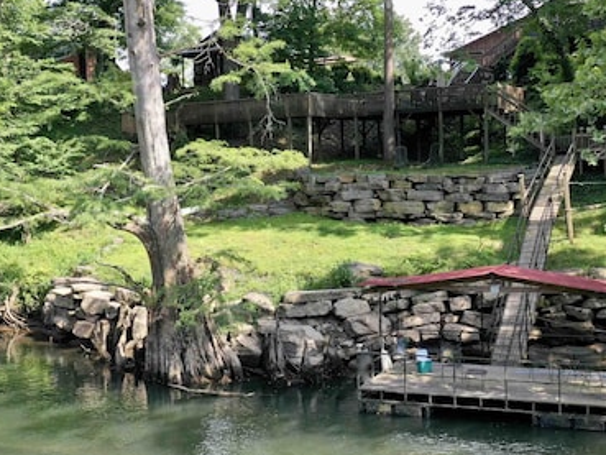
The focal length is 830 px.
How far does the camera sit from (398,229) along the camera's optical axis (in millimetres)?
24310

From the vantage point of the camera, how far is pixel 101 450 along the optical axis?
13.7 metres

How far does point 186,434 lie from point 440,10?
69.5 ft

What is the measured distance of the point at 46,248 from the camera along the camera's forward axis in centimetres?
2406

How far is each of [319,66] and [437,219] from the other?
1317cm

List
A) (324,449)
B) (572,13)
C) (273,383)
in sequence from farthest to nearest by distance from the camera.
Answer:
1. (572,13)
2. (273,383)
3. (324,449)

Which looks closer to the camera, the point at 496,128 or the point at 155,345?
the point at 155,345

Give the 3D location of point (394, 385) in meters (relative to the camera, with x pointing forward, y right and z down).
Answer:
(15.27, 1.70, 2.90)

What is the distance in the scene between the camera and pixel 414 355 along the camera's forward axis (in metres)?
17.1

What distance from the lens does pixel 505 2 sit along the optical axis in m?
27.7

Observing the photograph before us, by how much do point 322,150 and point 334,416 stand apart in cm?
2009

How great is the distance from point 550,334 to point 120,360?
985 centimetres

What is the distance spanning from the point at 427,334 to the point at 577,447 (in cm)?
596

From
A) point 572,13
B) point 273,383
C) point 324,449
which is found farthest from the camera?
point 572,13

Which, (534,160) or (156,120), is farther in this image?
(534,160)

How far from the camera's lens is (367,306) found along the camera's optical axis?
60.2 ft

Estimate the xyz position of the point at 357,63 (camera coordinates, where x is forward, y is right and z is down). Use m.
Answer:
(37.57, 2.49, -7.53)

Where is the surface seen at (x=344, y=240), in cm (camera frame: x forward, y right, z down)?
(2282, 114, 36)

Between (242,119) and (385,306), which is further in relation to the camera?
(242,119)

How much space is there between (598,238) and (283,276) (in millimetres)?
8523

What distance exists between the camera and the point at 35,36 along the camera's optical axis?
27.3 m

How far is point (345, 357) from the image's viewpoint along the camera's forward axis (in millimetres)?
17825

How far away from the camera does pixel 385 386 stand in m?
15.2
